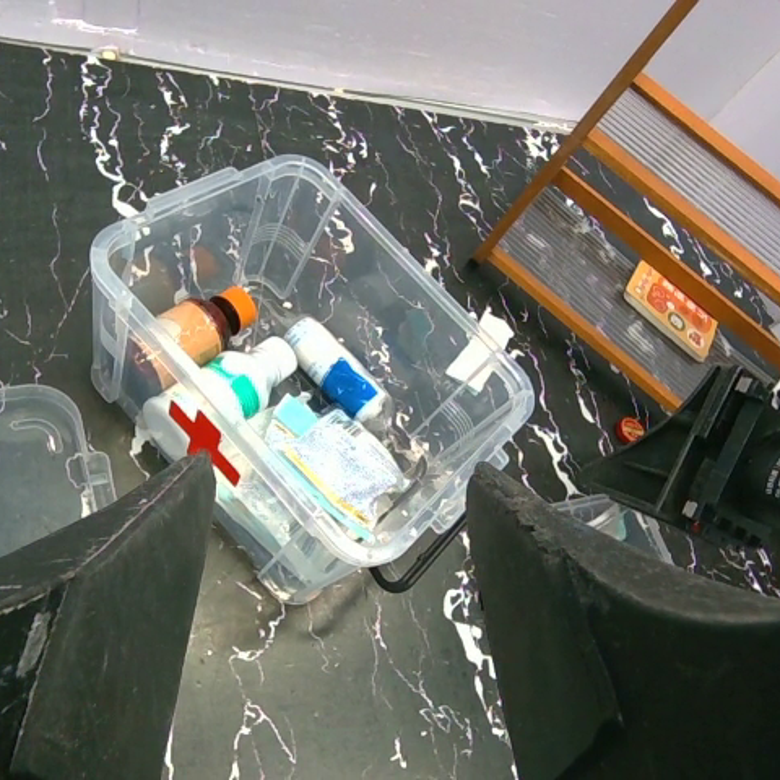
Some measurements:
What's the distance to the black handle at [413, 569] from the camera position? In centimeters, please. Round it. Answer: Around 42 centimeters.
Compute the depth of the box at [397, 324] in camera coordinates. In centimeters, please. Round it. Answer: 42 centimeters.
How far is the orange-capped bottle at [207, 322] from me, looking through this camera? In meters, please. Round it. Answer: The depth is 0.40 meters.
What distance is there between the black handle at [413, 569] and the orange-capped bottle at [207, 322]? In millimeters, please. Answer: About 207 millimeters.
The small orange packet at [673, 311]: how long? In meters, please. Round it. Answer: My estimate is 0.11 meters.
